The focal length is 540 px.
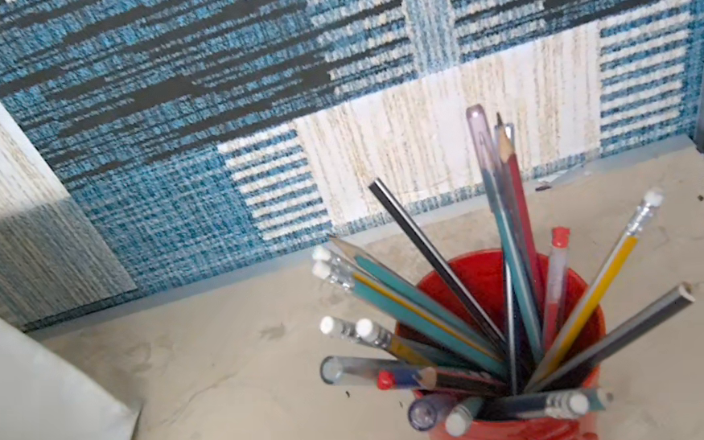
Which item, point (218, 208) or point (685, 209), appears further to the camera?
point (218, 208)

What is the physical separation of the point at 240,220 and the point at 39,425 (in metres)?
0.23

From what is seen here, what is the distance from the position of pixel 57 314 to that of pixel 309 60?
1.194 ft

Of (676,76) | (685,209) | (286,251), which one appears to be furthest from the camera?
(286,251)

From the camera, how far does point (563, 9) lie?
421mm

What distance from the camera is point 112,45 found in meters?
0.42

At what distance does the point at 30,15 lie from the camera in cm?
40.5

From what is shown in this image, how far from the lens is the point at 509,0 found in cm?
41.7

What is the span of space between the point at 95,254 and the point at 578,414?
19.01 inches

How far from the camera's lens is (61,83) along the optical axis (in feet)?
1.42

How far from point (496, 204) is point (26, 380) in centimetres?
31.1

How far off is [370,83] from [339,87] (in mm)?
26

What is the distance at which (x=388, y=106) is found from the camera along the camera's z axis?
0.46 m

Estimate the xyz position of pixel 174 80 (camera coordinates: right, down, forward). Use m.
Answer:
(-0.137, -0.100, 0.437)

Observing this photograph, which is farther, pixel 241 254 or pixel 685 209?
pixel 241 254

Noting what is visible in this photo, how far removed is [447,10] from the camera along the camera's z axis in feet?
1.38

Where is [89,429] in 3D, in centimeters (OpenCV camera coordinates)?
(-18.3, 13.8, 37.5)

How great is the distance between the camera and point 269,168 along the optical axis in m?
0.49

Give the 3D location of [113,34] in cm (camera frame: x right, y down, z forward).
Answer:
(-17.5, -12.5, 41.6)

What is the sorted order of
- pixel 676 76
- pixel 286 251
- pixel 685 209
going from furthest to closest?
pixel 286 251, pixel 676 76, pixel 685 209

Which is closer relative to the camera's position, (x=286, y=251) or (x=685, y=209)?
(x=685, y=209)

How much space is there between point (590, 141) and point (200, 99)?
33.6cm

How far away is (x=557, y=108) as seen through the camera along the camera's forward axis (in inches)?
18.29
